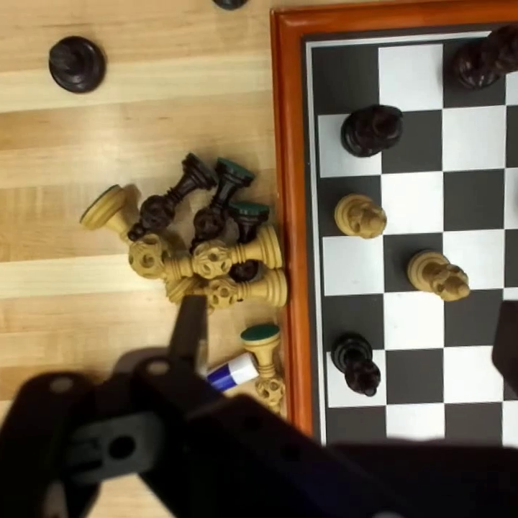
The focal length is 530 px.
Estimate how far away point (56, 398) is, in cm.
10.1
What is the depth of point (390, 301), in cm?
35.4
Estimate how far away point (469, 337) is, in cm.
35.6
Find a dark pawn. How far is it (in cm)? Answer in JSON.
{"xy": [373, 126], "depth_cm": 27.2}
